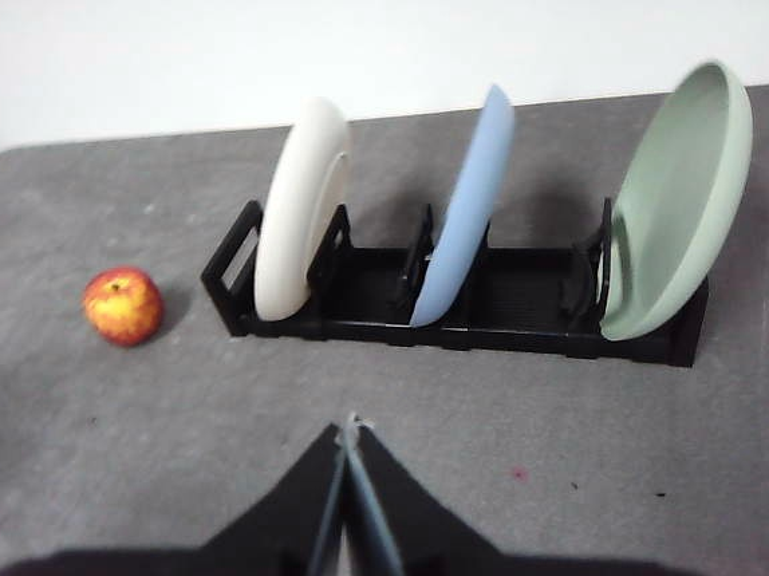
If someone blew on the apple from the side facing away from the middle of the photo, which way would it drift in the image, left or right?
right
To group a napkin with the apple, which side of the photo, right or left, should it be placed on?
left
